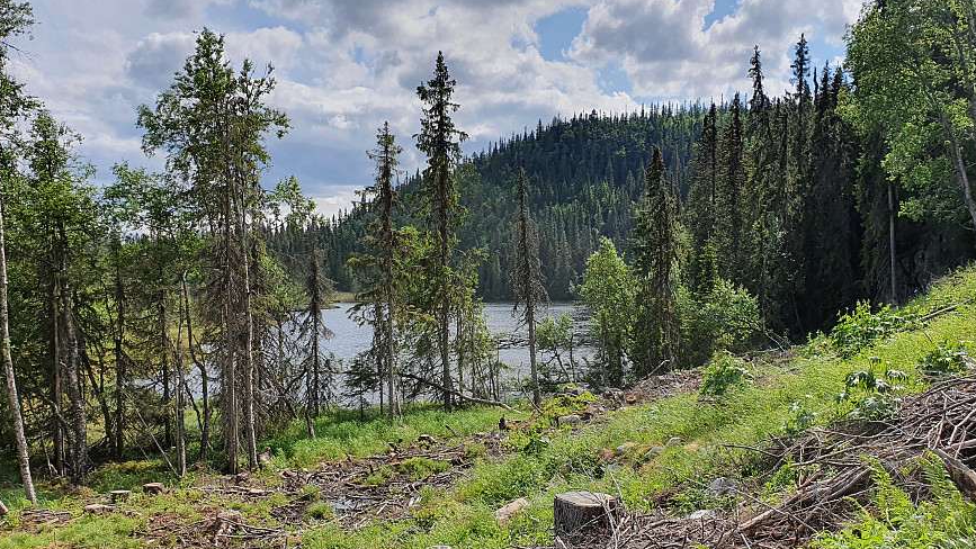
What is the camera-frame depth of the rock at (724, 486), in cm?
493.8
